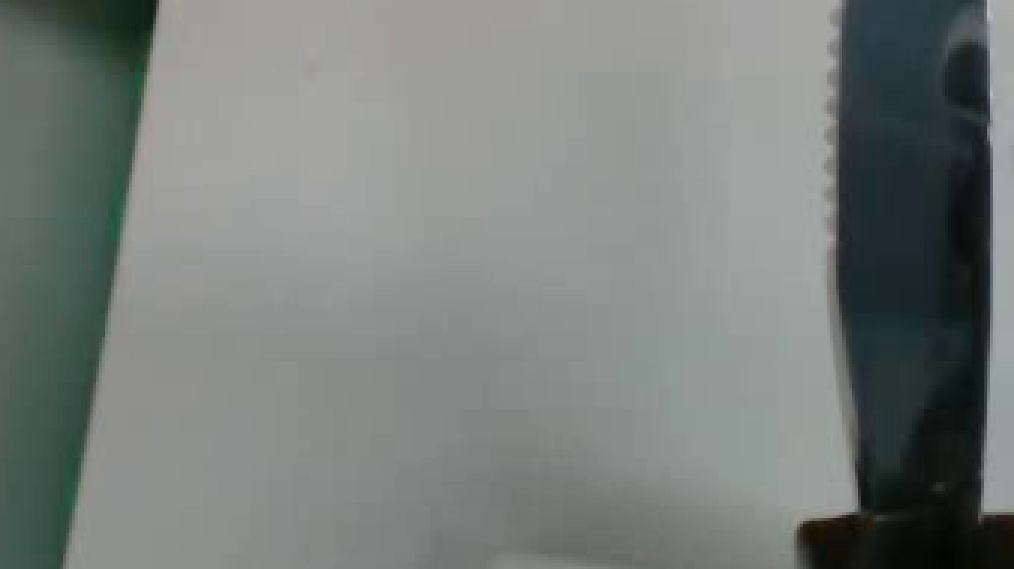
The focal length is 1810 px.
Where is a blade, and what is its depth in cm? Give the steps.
Pixel: (913, 91)
Endpoints: (837, 99), (988, 99)
Size in pixels = 988 - 837 = 151 px
Real size ~ 1.4 cm
Distance from the camera = focal length * real size / size in pixels = 1810 * 1.4 / 151 = 16.8 cm
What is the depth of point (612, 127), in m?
0.394
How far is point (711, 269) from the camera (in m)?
0.389
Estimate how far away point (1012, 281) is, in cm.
37.6
